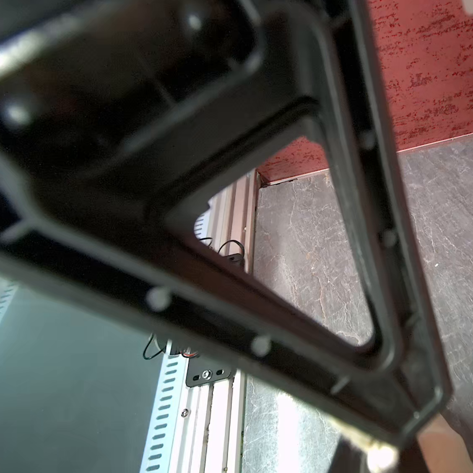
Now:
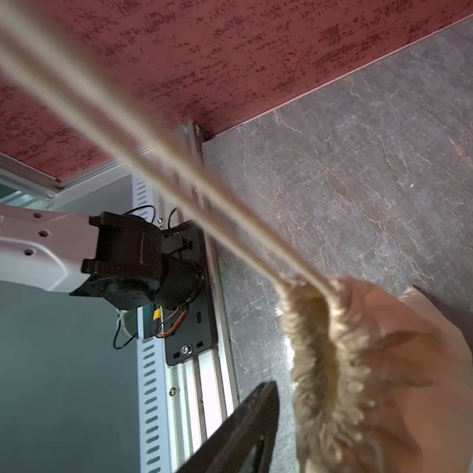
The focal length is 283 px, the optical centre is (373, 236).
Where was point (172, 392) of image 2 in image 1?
[183, 413]
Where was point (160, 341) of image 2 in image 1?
[185, 360]
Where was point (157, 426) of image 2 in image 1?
[162, 444]
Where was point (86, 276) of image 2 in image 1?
moved
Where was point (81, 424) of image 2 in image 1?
[94, 425]
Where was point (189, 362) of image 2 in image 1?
[206, 387]
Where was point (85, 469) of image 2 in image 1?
[86, 472]
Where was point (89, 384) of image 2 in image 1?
[111, 387]
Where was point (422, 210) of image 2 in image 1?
[442, 290]
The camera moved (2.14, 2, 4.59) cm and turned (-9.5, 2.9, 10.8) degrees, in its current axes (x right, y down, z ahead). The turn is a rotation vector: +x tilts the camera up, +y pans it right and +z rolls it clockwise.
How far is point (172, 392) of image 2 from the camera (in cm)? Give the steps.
Same point in image 1: (183, 413)
Lens distortion: small, but non-square pixels can throw off triangulation
Depth by eye ≈ 37.0 cm
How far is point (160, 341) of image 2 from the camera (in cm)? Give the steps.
Same point in image 1: (185, 360)
Lens distortion: small, but non-square pixels can throw off triangulation
Depth by eye ≈ 39.9 cm
